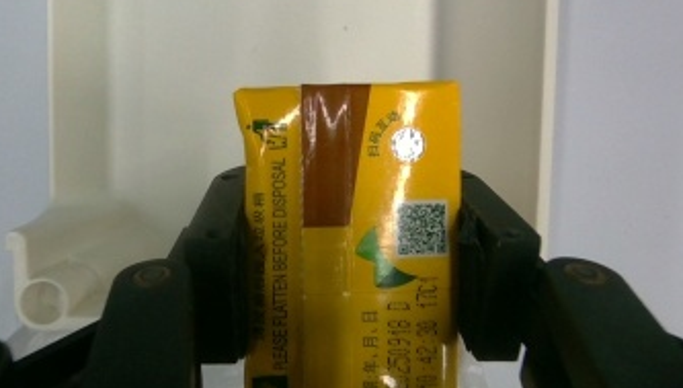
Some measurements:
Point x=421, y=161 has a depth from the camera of 8.1 cm.
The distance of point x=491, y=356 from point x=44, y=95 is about 24.4 cm.
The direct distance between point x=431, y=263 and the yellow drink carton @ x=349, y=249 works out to 1.5 cm.
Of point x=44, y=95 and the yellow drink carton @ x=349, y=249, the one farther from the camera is point x=44, y=95.
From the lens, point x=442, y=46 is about 23.4 cm away.
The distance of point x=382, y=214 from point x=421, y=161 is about 1.2 cm.
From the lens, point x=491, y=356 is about 8.1 cm away.
